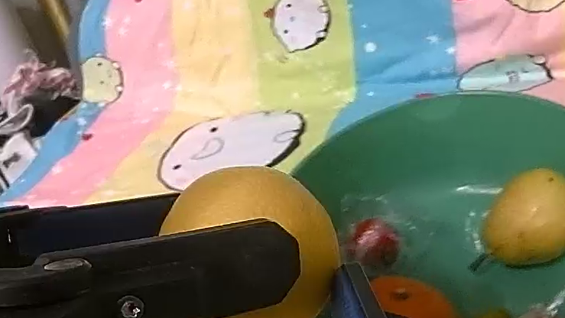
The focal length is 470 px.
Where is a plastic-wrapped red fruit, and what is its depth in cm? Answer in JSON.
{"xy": [372, 245], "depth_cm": 28.1}
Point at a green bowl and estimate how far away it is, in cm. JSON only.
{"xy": [428, 166], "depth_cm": 31.4}
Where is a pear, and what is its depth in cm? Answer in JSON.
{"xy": [538, 215], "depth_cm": 22.5}
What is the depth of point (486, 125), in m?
0.286
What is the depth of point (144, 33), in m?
0.647
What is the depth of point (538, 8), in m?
0.380
